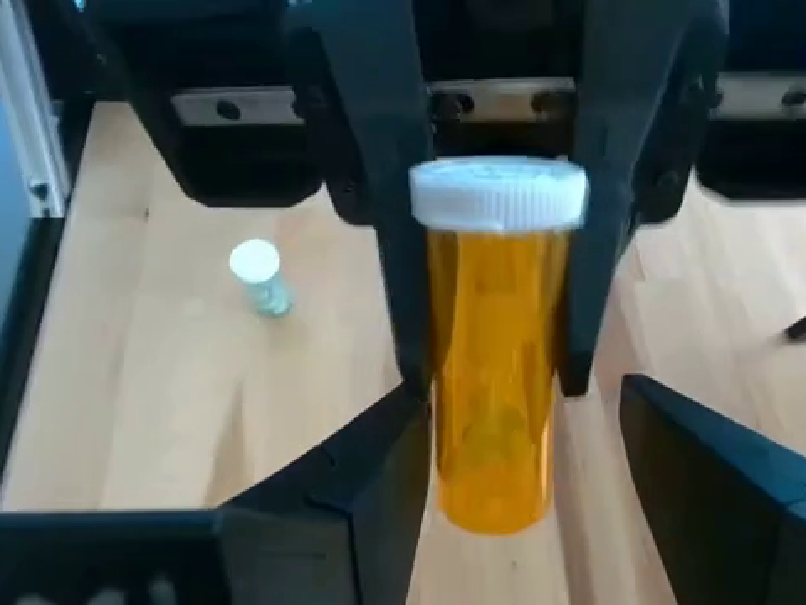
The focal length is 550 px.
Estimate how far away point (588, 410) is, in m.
0.368
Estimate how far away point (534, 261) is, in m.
0.088
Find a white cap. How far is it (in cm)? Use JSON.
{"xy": [491, 194], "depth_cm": 8.3}
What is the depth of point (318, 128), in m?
0.126
